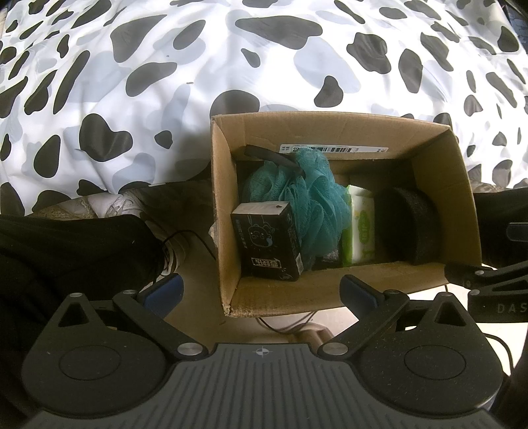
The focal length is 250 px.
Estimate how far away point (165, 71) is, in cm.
20.9
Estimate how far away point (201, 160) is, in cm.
27.0
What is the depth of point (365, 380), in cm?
4.6
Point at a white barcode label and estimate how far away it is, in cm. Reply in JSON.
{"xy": [333, 149], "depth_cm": 24.9}
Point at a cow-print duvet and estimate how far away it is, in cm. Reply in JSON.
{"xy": [165, 66], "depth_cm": 20.8}
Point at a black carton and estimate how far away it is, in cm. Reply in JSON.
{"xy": [267, 241], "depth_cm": 20.5}
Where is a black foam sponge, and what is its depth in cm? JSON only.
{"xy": [406, 228], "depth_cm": 24.1}
